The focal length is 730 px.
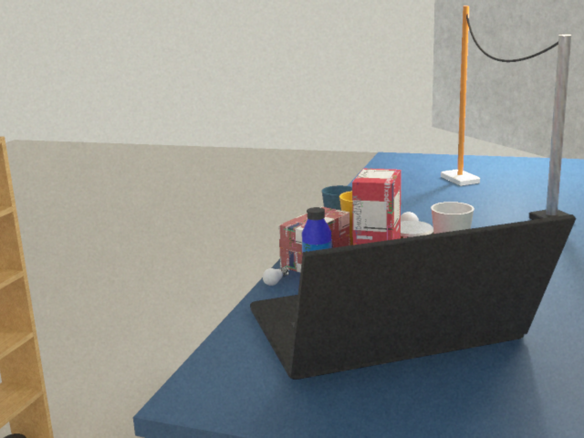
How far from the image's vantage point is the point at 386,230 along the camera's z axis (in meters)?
1.244

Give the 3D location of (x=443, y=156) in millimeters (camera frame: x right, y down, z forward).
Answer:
(422, -175, 2058)

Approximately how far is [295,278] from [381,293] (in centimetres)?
39.6

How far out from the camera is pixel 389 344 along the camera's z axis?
37.67 inches

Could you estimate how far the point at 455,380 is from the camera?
93.5cm

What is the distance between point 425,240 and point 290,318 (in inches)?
12.56

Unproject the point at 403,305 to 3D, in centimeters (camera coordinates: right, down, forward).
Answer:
(13.9, 10.7, 91.2)

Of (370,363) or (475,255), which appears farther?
(370,363)

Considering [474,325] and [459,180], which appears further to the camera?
[459,180]

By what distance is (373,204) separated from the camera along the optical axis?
1.236 meters

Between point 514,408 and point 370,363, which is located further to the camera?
point 370,363

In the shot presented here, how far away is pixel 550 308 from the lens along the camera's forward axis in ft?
3.679

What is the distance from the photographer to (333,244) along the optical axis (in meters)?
1.326

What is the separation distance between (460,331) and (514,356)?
8.1cm

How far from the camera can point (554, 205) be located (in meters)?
1.485

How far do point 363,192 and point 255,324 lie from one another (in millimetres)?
299

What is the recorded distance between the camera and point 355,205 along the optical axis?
4.089ft
